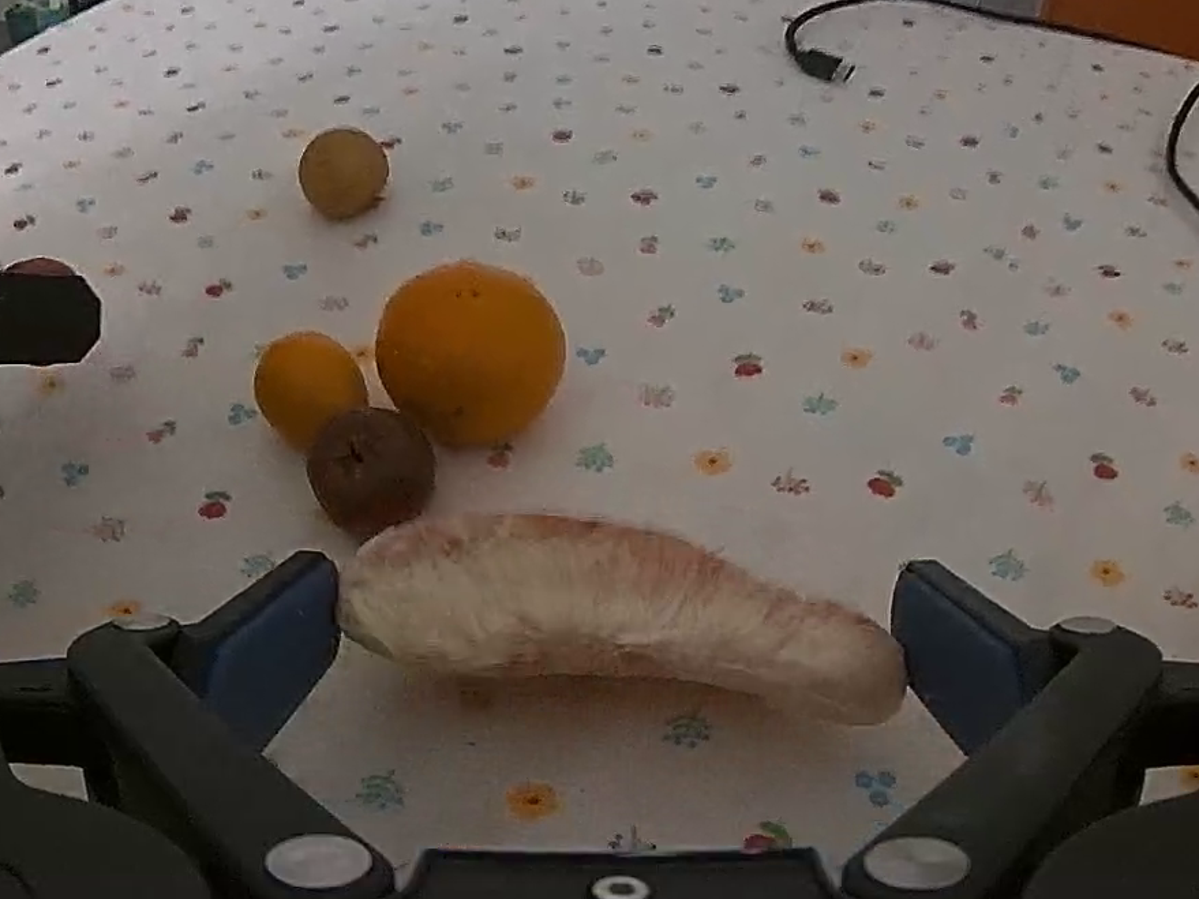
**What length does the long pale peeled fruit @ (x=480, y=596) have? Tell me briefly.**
Best guess, 7.1 cm.

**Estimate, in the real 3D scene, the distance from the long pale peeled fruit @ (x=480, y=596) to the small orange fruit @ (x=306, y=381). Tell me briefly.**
About 9.8 cm, straight-line.

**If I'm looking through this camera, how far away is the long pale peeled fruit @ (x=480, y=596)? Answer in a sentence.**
Its depth is about 11.9 cm.

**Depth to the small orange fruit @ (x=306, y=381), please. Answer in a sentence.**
It's 20.2 cm away.

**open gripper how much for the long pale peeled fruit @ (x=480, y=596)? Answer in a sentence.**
My estimate is 1.9 cm.

